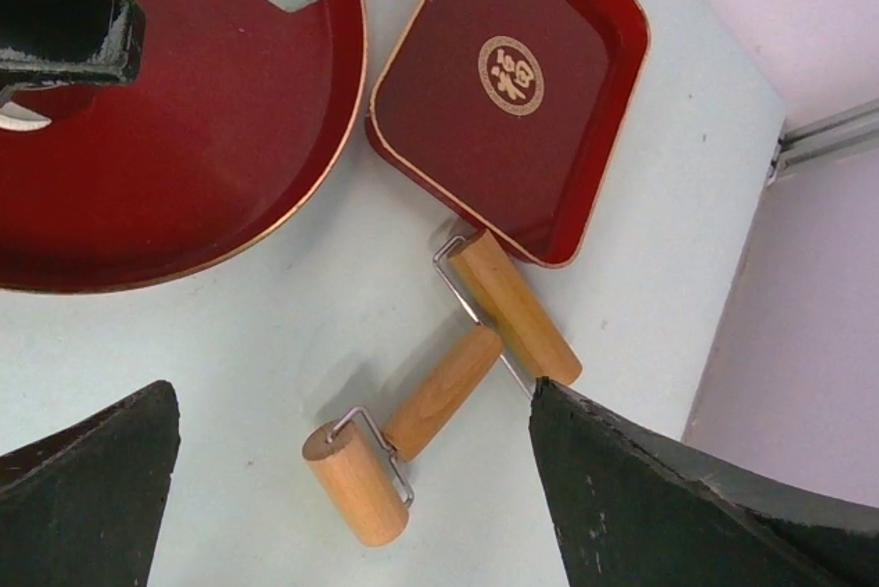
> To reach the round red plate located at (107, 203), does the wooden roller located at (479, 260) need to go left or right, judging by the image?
left
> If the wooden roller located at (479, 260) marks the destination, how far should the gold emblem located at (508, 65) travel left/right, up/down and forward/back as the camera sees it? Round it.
left by 3 centimeters, down by 14 centimeters and back by 6 centimeters
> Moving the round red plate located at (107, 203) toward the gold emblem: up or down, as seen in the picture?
up
